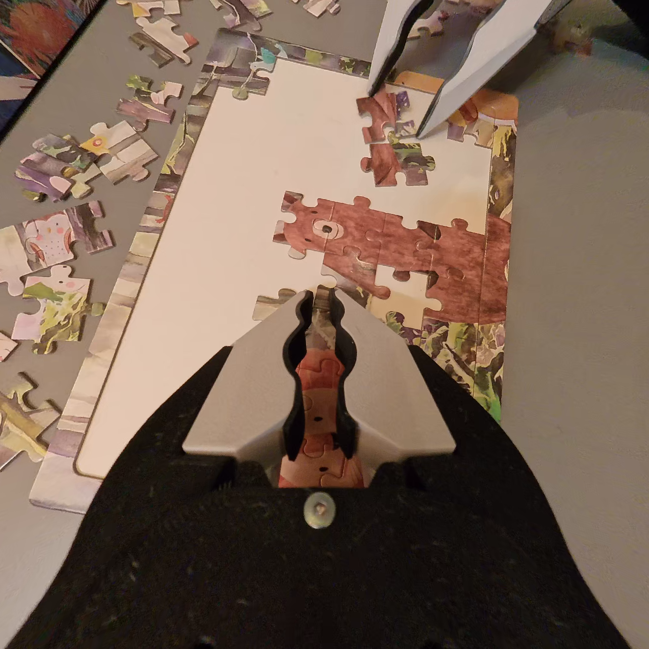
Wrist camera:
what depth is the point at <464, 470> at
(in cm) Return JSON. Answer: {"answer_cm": 6.1}
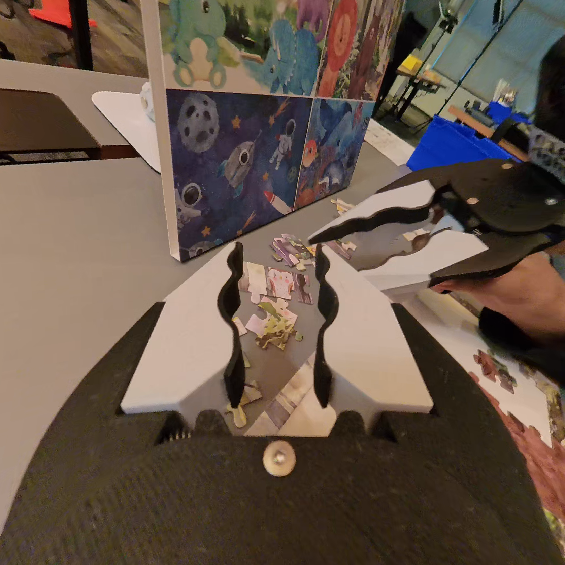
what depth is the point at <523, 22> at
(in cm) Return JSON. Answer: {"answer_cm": 436.3}
